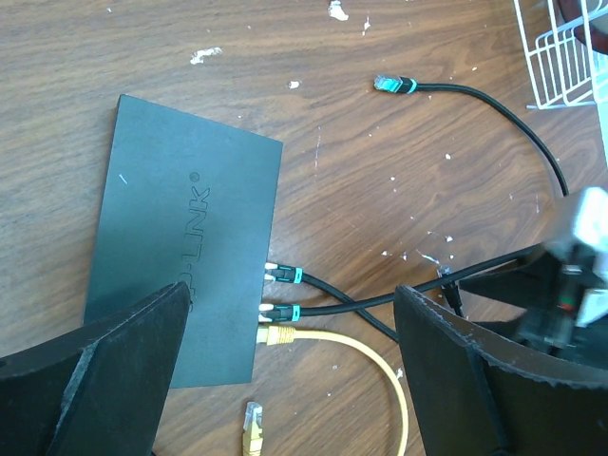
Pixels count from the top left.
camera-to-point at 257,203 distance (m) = 0.238
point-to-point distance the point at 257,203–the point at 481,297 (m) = 0.297
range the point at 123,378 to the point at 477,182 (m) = 0.394
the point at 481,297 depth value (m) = 0.410
